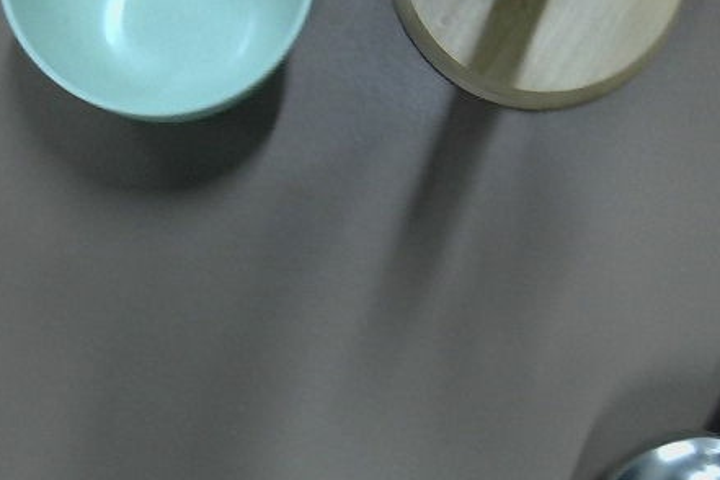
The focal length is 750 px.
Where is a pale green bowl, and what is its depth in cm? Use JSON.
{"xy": [149, 38], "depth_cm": 36.4}
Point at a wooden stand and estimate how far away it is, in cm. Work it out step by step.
Position in the image: (526, 31)
Edges: (408, 33), (665, 33)
Span in pixels = 665 - 408 = 257 px
True span: about 12.6 cm
Distance from the camera = focal length * true span / span in pixels = 750 * 12.6 / 257 = 36.8 cm
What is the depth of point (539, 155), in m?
0.377
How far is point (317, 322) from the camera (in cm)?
37.2
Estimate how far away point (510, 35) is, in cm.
36.8
